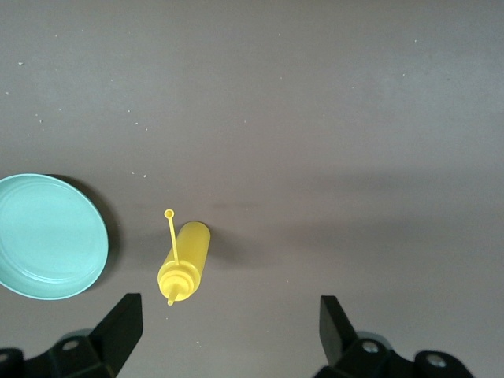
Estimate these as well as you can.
(1) Relative to where the hand is now, is the blue plate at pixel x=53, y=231 left or right?
Solution: left
(2) How far is the blue plate in front of your fingers, counting only the direction they point, in metres?
Solution: 0.302 m
